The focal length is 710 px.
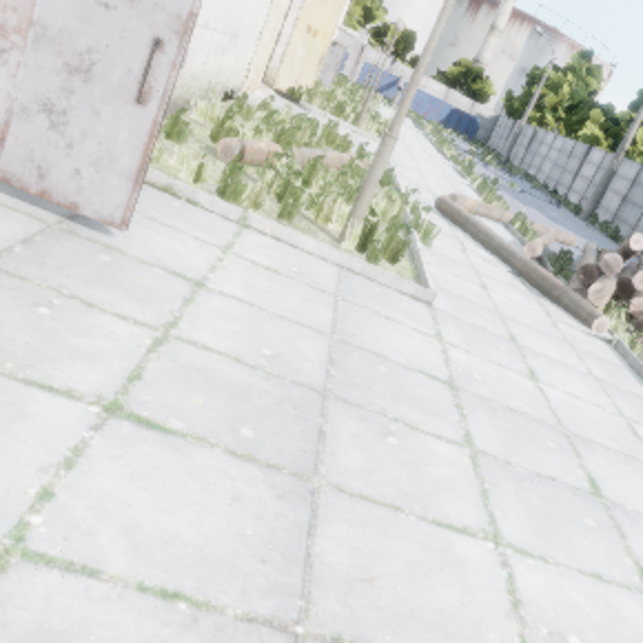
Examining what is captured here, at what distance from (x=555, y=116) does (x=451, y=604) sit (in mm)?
63138

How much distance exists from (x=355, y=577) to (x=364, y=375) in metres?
2.13

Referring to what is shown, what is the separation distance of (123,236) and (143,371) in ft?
6.55

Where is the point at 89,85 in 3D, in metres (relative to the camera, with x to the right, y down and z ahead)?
(-1.44, -1.51, 5.02)

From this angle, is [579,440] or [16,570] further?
[579,440]

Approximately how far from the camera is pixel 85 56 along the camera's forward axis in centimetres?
496

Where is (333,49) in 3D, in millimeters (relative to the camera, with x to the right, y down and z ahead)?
(940, -13795, 37587)

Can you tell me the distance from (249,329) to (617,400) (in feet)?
13.7

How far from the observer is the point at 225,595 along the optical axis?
2.56 m

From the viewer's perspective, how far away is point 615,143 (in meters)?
49.2

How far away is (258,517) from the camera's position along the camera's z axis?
3040 millimetres

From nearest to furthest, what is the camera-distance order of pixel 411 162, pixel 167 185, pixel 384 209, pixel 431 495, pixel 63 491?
pixel 63 491, pixel 431 495, pixel 167 185, pixel 384 209, pixel 411 162

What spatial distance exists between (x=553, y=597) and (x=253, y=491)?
1537 mm

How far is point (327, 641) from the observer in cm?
251

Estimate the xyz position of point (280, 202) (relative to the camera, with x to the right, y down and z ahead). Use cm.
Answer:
(-41, -137, 864)

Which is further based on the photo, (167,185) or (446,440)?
(167,185)

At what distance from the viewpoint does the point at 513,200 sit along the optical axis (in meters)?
25.8

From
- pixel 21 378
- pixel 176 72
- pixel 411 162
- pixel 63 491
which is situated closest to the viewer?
pixel 63 491

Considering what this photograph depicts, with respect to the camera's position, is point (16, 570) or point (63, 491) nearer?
point (16, 570)

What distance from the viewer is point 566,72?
5861cm

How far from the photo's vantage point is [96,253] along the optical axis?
16.5 feet

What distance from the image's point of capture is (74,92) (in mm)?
5041

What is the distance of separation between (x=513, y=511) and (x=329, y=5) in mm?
21376
